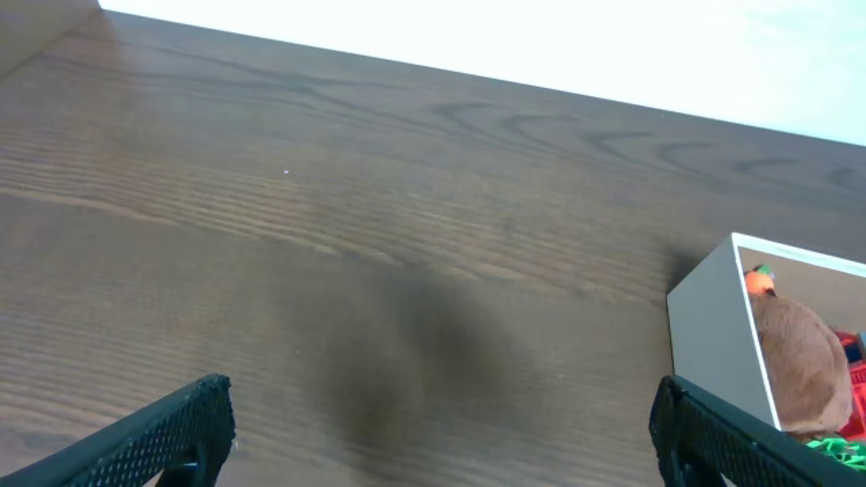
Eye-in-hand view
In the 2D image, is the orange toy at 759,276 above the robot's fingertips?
yes
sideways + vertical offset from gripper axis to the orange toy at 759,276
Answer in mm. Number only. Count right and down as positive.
[271, 112]
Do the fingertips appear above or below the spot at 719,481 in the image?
above
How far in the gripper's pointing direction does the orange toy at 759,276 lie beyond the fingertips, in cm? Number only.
24.5
